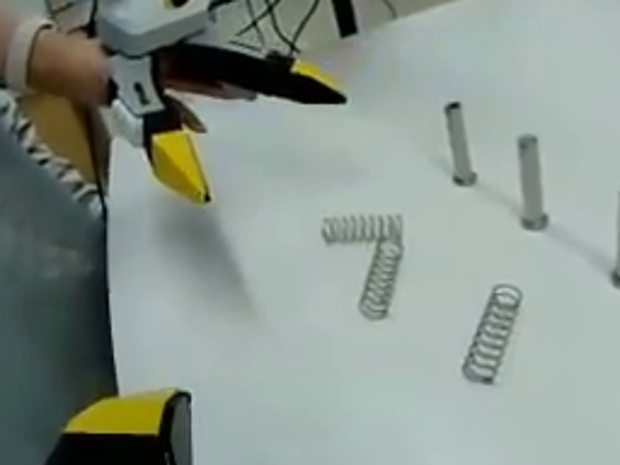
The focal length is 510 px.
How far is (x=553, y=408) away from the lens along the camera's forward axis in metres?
0.191

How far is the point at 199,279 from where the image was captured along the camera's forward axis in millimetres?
352

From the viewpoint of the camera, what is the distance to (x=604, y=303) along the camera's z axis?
22.0cm

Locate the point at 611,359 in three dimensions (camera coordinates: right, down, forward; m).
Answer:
(0.130, 0.061, 0.196)

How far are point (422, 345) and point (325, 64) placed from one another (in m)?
0.492

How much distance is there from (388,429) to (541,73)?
1.278ft

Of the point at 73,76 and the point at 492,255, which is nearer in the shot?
the point at 492,255

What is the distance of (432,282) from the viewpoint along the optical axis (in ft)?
0.910

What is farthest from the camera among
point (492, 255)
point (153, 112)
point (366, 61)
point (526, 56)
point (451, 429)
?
point (366, 61)

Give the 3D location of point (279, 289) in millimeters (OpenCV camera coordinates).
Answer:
(-20, 35, 316)

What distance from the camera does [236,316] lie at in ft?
1.015

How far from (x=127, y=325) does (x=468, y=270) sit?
9.04 inches

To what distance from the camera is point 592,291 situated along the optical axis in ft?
0.755

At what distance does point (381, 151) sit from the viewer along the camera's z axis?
0.415m

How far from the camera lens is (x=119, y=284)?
381 mm

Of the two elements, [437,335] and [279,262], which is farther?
[279,262]

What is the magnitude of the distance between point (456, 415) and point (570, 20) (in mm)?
571

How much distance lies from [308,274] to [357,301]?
0.145 feet

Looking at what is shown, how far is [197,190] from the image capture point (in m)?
0.282

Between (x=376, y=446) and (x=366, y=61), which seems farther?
(x=366, y=61)

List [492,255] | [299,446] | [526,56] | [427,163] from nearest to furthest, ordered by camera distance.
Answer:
[299,446], [492,255], [427,163], [526,56]

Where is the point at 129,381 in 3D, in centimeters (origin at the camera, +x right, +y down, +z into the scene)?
(-11.5, 8.9, 29.3)

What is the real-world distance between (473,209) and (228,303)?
167 mm
